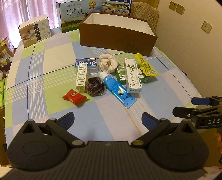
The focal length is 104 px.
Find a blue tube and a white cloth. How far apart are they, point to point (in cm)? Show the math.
Blue tube: pixel (118, 90), depth ≈ 32.0 cm
White cloth: pixel (109, 63), depth ≈ 34.9 cm
Difference in the image plane ≈ 9.6 cm
Depth difference = 34.9 − 32.0 = 2.9 cm
Distance = √(difference in the image plane² + depth difference²) = √(9.6² + 2.9²) = 10.0 cm
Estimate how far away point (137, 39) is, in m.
0.397
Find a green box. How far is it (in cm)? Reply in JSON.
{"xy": [122, 76], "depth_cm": 32.8}
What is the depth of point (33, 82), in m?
0.313
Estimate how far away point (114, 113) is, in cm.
28.4
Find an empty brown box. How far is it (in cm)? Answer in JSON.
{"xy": [115, 36], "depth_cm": 40.0}
